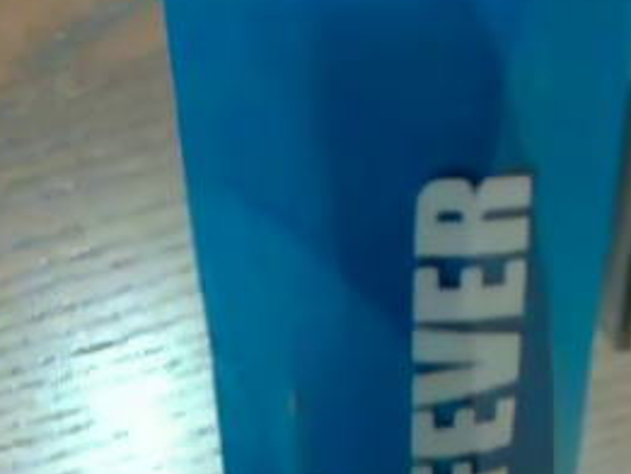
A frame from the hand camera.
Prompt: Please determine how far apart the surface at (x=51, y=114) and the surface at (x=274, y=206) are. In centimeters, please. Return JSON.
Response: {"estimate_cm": 10.7}

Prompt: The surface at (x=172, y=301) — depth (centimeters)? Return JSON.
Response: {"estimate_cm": 15.5}

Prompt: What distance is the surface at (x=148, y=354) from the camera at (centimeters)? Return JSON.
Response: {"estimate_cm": 15.9}

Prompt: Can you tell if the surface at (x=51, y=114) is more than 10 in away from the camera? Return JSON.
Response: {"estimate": false}

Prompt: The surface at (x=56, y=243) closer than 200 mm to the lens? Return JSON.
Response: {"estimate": true}

